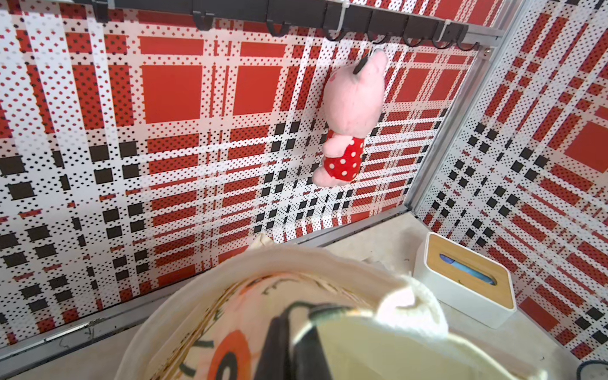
[INFO] deeper of point <577, 279> and point <310, 147>: point <577, 279>
[INFO] point <197, 38> depth (from camera) (centimeters): 31.4
[INFO] estimated 3D distance, point <551, 262> to point <197, 38> (centimeters): 82.9
[INFO] point-to-point distance point <577, 279>–point <16, 152> (centimeters): 97.7
[INFO] measured distance point <310, 147> to point <203, 132> (centimeters): 22.2
[INFO] depth reading for point <551, 262> (centimeters): 68.9
[INFO] closest to lens, point <16, 152> or point <431, 256>: point <16, 152>
[INFO] distance camera to point <203, 132> (centimeters): 39.8
